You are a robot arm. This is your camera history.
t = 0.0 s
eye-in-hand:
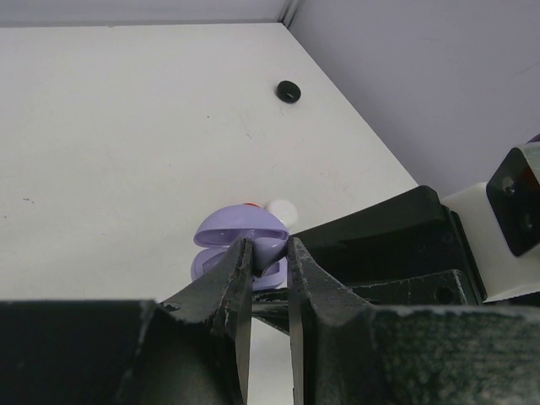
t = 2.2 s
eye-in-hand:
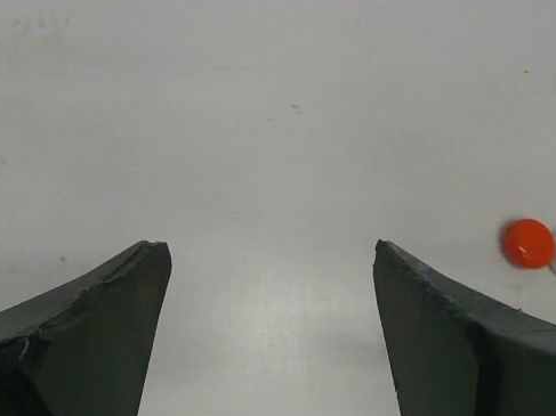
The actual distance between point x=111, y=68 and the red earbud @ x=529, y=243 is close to 0.41 metres.
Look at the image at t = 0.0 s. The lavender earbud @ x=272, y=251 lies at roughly 0.15 metres from the camera.
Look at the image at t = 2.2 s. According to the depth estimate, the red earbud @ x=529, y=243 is 0.42 metres from the camera.
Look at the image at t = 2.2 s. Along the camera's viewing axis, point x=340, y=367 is 0.37 metres out.
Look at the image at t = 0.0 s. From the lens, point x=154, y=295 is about 0.37 metres away.
